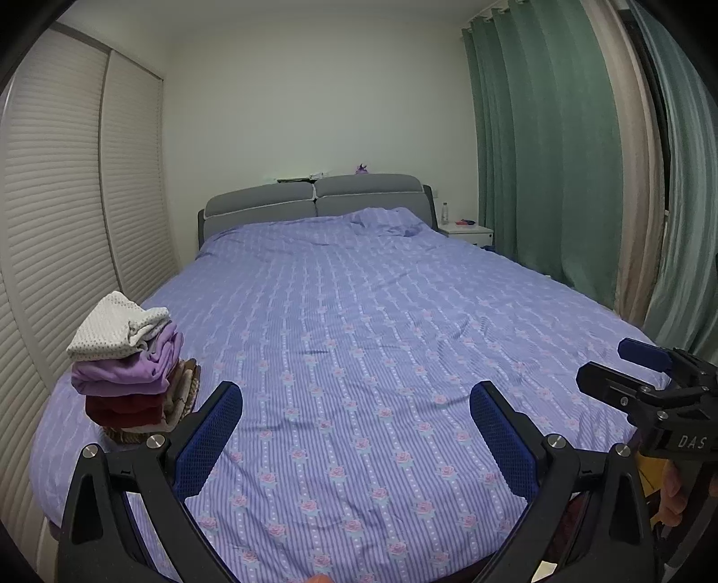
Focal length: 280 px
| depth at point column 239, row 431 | 0.38 metres. |
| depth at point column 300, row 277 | 0.96 metres. |
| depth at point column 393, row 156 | 2.04 metres. |
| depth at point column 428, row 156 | 2.05 metres. |
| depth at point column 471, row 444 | 0.33 metres. |
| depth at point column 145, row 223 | 1.40 metres. |
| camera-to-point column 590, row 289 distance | 1.19 metres. |
